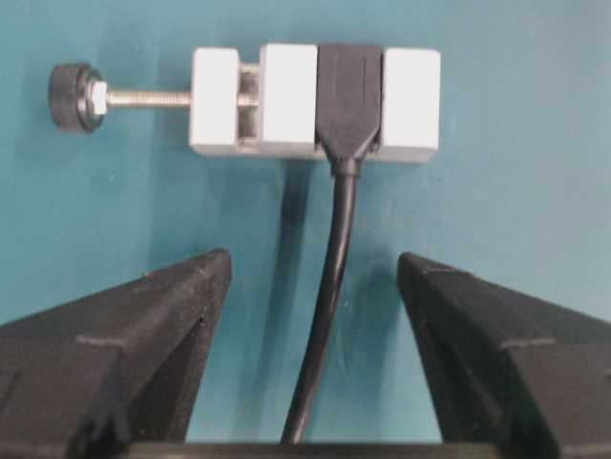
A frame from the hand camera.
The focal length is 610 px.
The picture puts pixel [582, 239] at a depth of 16.5 cm.
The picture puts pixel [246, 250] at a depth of 16.5 cm.
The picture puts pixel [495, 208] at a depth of 16.6 cm.
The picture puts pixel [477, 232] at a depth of 16.5 cm.
